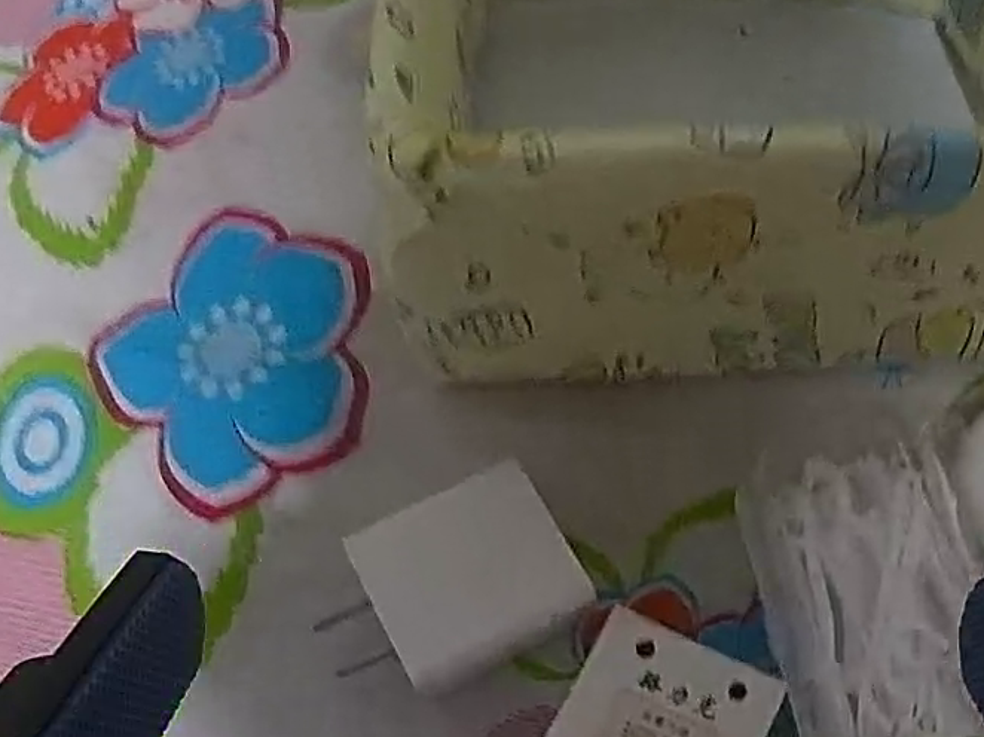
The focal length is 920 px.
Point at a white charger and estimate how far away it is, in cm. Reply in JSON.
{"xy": [470, 577], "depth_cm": 19.7}
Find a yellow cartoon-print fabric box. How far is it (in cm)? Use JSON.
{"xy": [626, 248], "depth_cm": 18.2}
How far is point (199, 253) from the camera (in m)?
0.267
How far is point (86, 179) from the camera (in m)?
0.281
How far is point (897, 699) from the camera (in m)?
0.182
